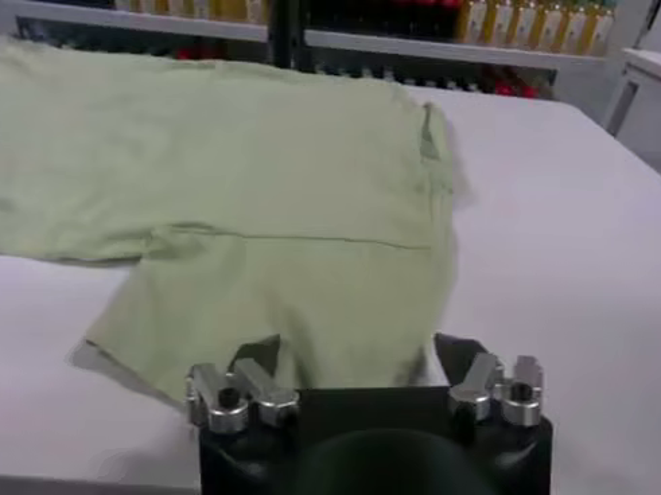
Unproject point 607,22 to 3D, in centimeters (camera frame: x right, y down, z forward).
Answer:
(87.9, -71.4, 135.1)

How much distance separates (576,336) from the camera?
0.290m

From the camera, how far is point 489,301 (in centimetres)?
31.3

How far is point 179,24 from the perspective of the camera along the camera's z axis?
4.470ft

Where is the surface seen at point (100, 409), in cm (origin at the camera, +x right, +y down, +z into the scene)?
(-11.7, 8.2, 22.7)

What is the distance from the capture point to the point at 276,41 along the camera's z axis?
4.060ft

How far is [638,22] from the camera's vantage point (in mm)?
1257

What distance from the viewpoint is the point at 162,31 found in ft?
4.485

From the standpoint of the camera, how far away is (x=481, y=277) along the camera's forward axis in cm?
33.3

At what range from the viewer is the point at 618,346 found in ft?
0.935

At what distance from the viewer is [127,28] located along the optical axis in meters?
1.390
